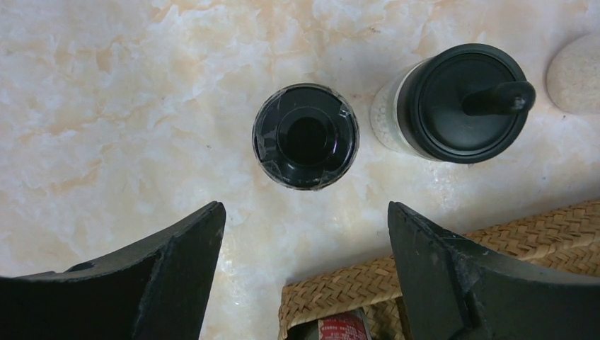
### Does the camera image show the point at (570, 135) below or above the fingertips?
Above

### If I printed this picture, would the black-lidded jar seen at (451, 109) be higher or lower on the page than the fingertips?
Higher

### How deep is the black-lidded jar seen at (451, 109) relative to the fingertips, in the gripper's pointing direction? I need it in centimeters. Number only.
4.3

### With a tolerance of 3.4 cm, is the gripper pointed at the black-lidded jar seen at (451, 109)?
No

